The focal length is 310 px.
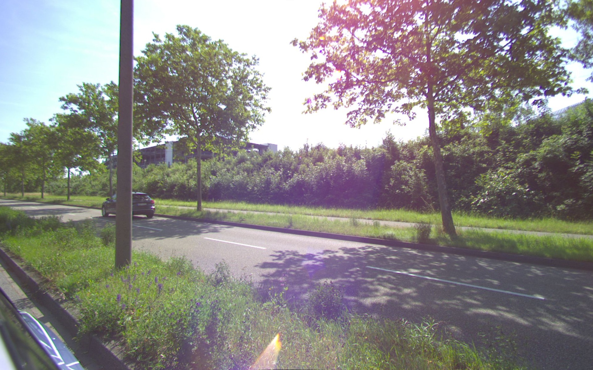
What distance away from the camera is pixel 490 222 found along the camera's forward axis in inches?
559

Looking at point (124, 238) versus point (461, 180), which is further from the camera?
point (461, 180)

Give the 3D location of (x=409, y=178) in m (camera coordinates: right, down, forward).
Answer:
(8.68, -0.41, 22.83)

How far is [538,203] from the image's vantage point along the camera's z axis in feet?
55.1

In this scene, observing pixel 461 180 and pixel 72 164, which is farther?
pixel 72 164

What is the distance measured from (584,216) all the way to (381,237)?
13222 millimetres

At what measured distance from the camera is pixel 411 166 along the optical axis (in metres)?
23.6

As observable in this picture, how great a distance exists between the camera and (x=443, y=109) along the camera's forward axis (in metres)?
13.2

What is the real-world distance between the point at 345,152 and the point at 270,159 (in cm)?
1242

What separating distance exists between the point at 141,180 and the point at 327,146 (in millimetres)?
39339

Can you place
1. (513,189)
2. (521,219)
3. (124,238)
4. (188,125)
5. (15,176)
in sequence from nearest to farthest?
(124,238), (521,219), (513,189), (188,125), (15,176)

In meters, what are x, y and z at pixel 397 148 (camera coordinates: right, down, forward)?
(9.39, -3.06, 27.26)

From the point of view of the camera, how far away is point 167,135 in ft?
72.9

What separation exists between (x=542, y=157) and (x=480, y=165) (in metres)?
3.52

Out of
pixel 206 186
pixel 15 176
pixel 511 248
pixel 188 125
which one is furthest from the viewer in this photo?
pixel 15 176

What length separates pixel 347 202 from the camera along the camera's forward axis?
23572 mm

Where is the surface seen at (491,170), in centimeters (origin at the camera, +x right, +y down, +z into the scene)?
(1368, -89, 2115)

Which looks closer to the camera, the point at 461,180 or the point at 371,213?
the point at 371,213

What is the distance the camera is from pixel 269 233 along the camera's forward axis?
11.8m

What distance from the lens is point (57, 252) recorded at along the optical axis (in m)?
5.91

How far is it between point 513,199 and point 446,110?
26.4 feet

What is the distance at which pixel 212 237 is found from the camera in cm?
1067

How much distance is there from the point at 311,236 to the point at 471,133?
70.6 feet
